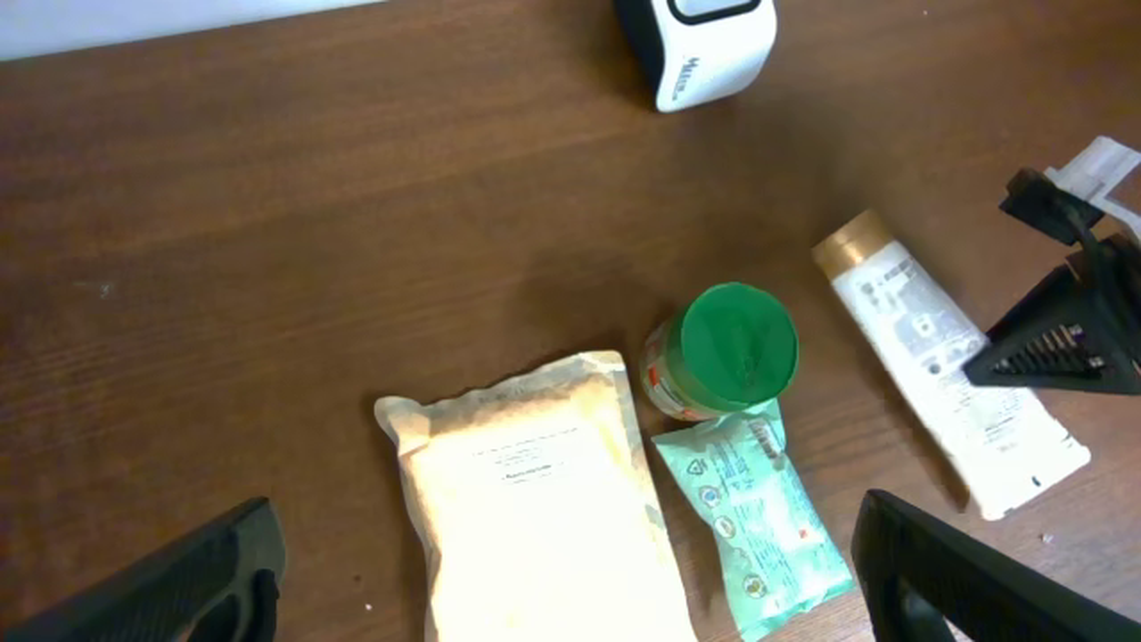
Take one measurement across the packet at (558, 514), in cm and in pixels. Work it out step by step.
Actual size ≈ 13.4 cm
Opposite edges: (424, 545), (655, 493)
Size in the image = sqrt((655 - 424)^2 + (545 - 493)^2) = 237 px
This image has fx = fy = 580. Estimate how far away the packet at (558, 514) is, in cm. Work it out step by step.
Distance = focal length * actual size / size in the image = 580 * 13.4 / 237 = 32.8 cm
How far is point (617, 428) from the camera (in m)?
0.35
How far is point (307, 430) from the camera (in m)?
0.34
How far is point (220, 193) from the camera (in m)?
0.36
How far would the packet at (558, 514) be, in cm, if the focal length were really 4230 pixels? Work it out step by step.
Distance = focal length * actual size / size in the image = 4230 * 13.4 / 237 = 239.2 cm
